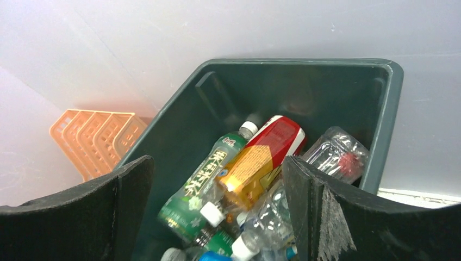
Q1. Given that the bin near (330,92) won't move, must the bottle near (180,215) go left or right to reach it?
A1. right

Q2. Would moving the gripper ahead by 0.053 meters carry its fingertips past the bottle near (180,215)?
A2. yep

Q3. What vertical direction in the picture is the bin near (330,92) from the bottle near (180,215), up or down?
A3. up

